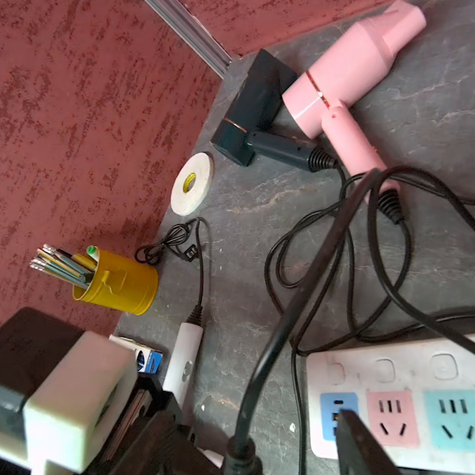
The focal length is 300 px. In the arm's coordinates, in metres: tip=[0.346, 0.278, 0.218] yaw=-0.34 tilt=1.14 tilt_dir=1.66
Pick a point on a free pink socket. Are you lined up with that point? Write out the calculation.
Free pink socket: pixel (392, 407)
Where the gripper would land, going straight down: (428, 435)
Gap right in the picture ~ -0.020 m
Gap up in the picture ~ 0.017 m
Picture right, in the arm's axes = (cos(yaw), sin(yaw)) = (cos(-0.34), sin(-0.34)) = (0.943, -0.333)
Picture up, in the arm's axes = (-sin(yaw), cos(yaw)) = (0.333, 0.943)
Move = gap right * picture right + gap up * picture up = -0.020 * (0.943, -0.333) + 0.017 * (0.333, 0.943) = (-0.013, 0.023) m
New position = tip + move = (0.346, 0.278) + (-0.013, 0.023) = (0.333, 0.301) m
Length of the move = sqrt((-0.013)**2 + 0.023**2) = 0.026 m
Lined up (within 0.02 m)? 0.026 >= 0.02, so no
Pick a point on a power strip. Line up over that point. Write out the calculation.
Power strip: pixel (428, 378)
Where the gripper would land, going straight down: (428, 435)
Gap right in the picture ~ 0.009 m
Gap up in the picture ~ 0.034 m
Picture right, in the arm's axes = (cos(yaw), sin(yaw)) = (cos(-0.34), sin(-0.34)) = (0.943, -0.333)
Picture up, in the arm's axes = (-sin(yaw), cos(yaw)) = (0.333, 0.943)
Move = gap right * picture right + gap up * picture up = 0.009 * (0.943, -0.333) + 0.034 * (0.333, 0.943) = (0.020, 0.029) m
New position = tip + move = (0.346, 0.278) + (0.020, 0.029) = (0.366, 0.307) m
Length of the move = sqrt(0.020**2 + 0.029**2) = 0.035 m
Lined up already (within 0.02 m)? 0.035 >= 0.02, so no
